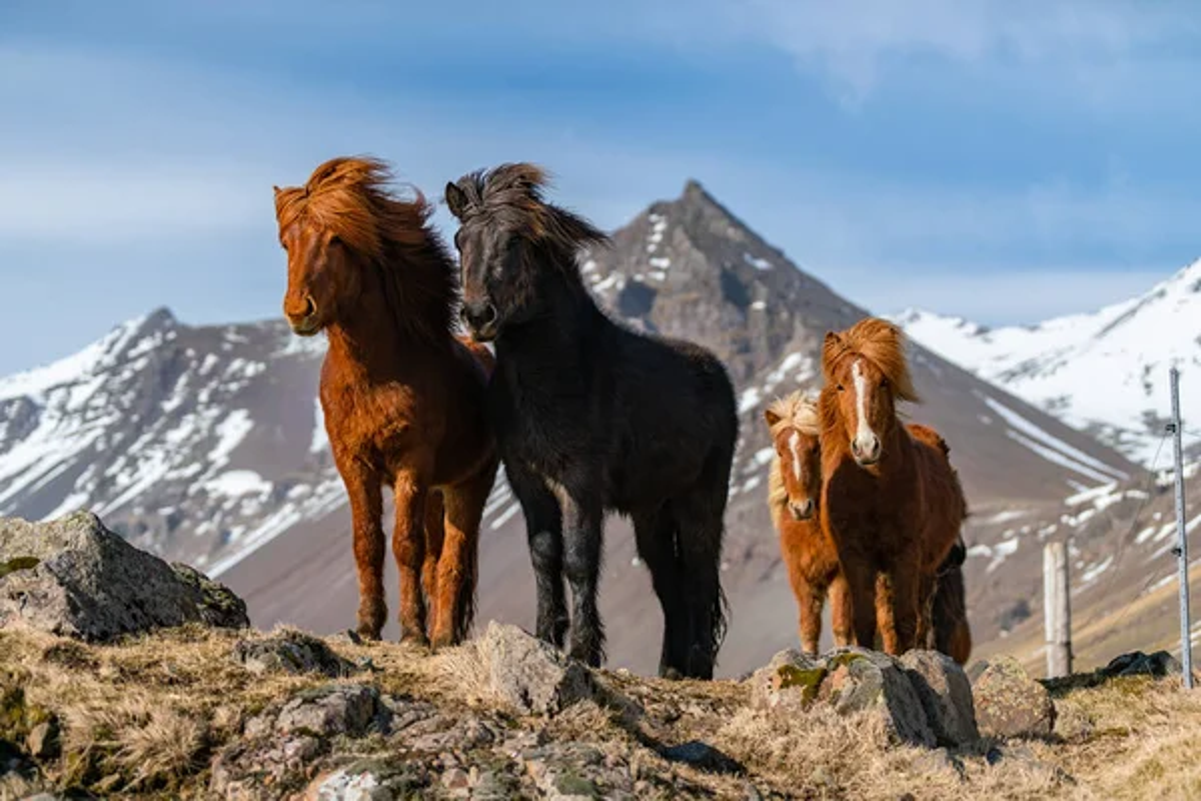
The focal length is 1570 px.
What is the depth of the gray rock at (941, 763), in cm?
1136.7
